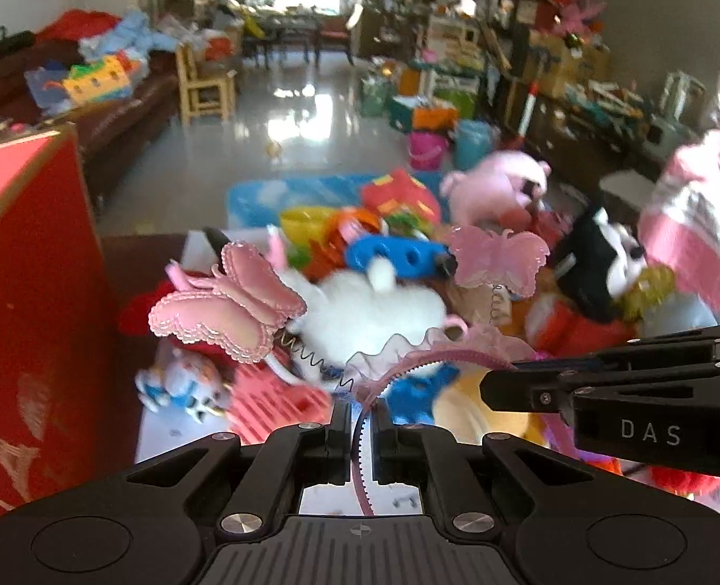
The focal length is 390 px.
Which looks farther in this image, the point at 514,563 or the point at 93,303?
the point at 93,303

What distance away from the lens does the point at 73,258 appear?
28.4 cm

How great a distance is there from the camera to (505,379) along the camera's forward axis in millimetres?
138

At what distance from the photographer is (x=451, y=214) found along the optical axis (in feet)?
1.747

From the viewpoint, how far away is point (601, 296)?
0.345m

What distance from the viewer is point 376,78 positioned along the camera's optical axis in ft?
8.596

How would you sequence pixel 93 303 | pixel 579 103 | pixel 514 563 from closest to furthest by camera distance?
pixel 514 563, pixel 93 303, pixel 579 103

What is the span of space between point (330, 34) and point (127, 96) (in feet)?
11.375

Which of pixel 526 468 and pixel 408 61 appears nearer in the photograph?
pixel 526 468

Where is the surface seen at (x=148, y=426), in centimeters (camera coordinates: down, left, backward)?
(11.6, 18.8, -30.1)

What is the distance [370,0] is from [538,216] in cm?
463.7

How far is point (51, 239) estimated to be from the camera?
24.1cm

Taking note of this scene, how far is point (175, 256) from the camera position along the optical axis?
496mm

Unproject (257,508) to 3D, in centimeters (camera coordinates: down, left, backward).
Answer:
(3.8, 1.8, -6.1)

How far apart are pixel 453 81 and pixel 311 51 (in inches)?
97.52

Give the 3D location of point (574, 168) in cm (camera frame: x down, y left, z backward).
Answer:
(-67.6, -114.0, -181.6)

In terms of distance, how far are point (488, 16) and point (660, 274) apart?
3276 mm

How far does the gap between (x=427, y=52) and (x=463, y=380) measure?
9.960 feet

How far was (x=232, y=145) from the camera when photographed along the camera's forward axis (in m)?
2.115

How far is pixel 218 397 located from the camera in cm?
30.6

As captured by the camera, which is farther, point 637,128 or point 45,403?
point 637,128

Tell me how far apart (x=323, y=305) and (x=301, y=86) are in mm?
3611

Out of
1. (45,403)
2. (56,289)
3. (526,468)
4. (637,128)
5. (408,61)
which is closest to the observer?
(526,468)
